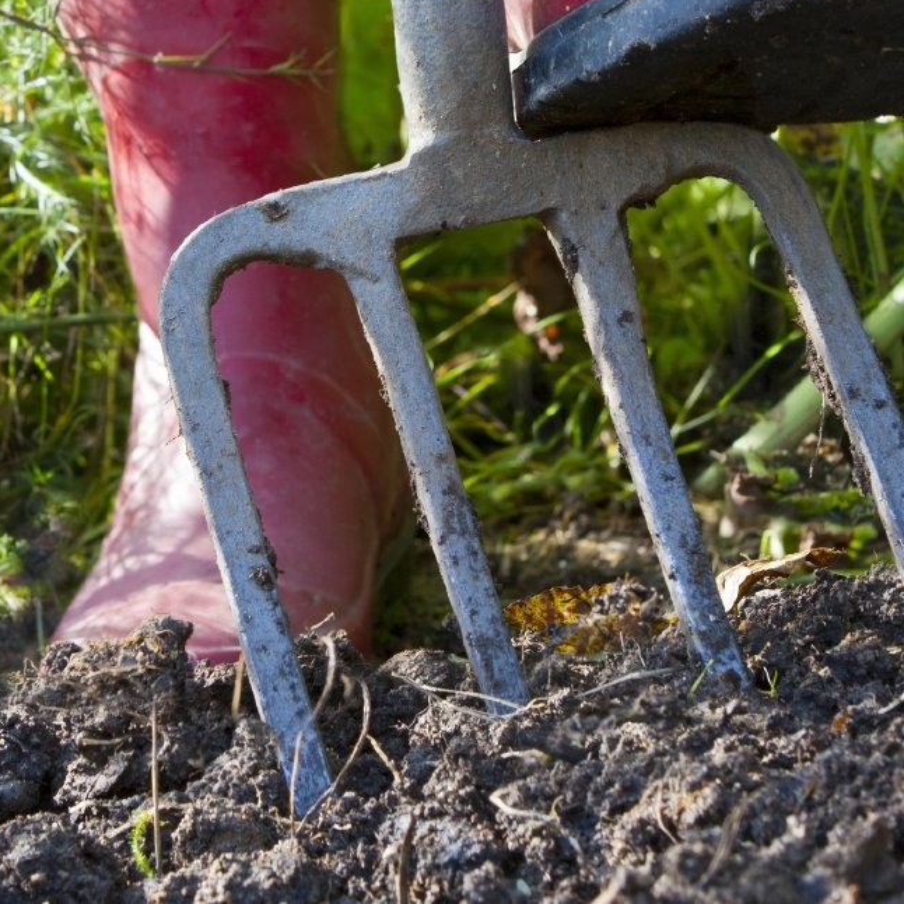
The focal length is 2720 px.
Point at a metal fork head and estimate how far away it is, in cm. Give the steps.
Position in the image: (615, 342)
Endpoints: (177, 379), (883, 379)
Size in the image = 883 - 177 = 706 px
Physical size ≈ 19.8 cm
Distance from the camera = focal length * physical size / size in the image = 2720 * 19.8 / 706 = 76.3 cm
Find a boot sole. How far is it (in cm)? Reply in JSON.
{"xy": [771, 24], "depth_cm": 71.0}
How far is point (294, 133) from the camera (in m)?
0.978
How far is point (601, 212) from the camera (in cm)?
77.3
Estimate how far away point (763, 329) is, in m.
1.121
